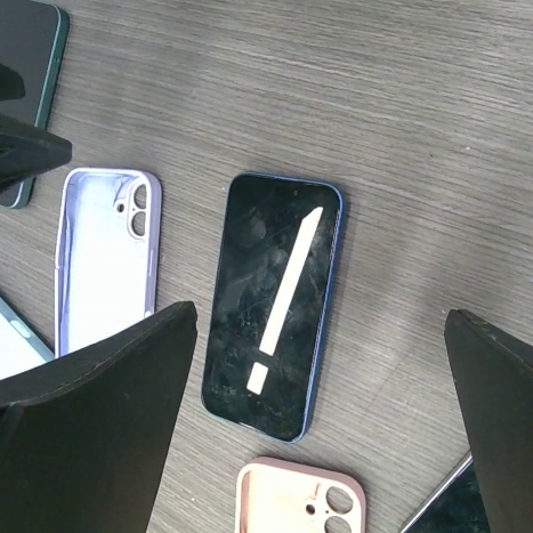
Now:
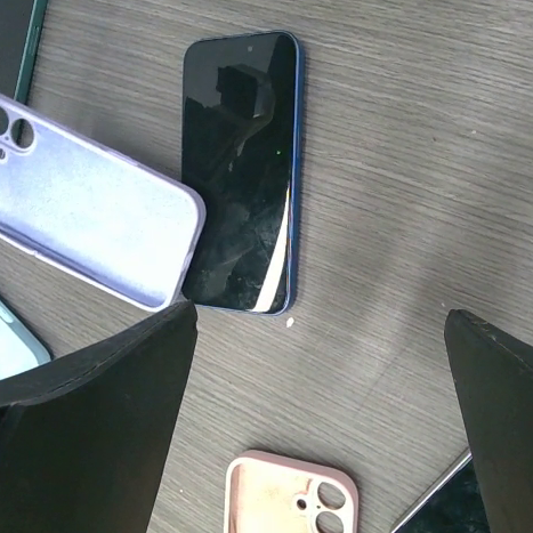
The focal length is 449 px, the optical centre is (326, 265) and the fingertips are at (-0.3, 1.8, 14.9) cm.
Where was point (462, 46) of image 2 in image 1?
[455, 69]
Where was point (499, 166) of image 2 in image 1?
[492, 179]
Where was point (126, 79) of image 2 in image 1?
[140, 105]
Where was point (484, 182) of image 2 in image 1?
[479, 194]
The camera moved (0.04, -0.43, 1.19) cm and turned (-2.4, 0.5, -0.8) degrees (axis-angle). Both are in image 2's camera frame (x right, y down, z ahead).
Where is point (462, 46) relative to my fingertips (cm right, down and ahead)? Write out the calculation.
In image 1: (455, 69)
Lens distortion: small
With the camera's turn undone = (455, 69) rotated by (2.4, -0.5, 0.8) degrees = (456, 49)
Parallax in x = 456 - 462 = -6 px, too small to triangulate
Depth ≈ 20.4 cm
Right of the camera ≈ 6.3 cm
Down from the camera ≈ -10.1 cm
Offset = (right, down, depth) - fingertips = (6.3, -10.1, 20.4) - (-0.3, 1.8, 14.9) = (6.6, -11.9, 5.5) cm
Would the fingertips close on that exact spot? no
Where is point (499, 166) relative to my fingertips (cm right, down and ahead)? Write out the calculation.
In image 1: (492, 179)
Lens distortion: small
With the camera's turn undone = (492, 179) rotated by (2.4, -0.5, 0.8) degrees = (490, 162)
Parallax in x = 490 - 499 = -9 px, too small to triangulate
Depth ≈ 20.2 cm
Right of the camera = (x - centre x) * depth / focal length = (499 - 326) * 20.2 / 449 = 7.8 cm
Down from the camera = (y - centre y) * depth / focal length = (166 - 265) * 20.2 / 449 = -4.5 cm
Offset = (right, down, depth) - fingertips = (7.8, -4.5, 20.2) - (-0.3, 1.8, 14.9) = (8.1, -6.3, 5.3) cm
Would the fingertips close on that exact spot? no
